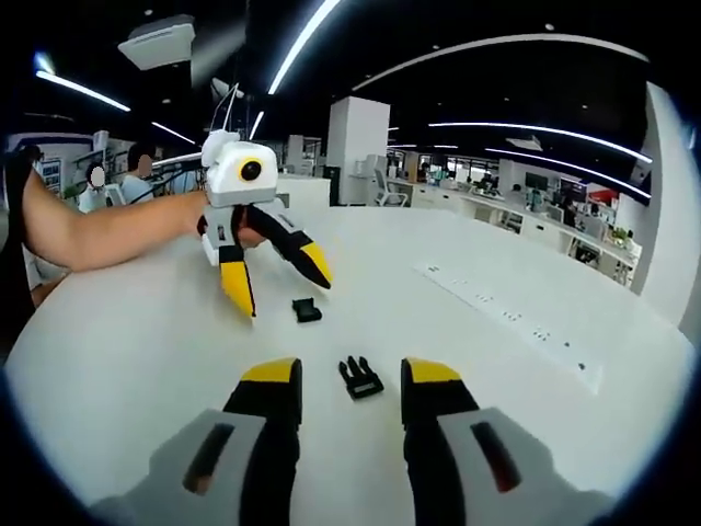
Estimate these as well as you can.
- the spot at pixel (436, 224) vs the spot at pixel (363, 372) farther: The spot at pixel (436, 224).
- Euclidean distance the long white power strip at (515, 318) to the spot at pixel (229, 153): 12.9 in.
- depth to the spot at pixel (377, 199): 138.4 in.
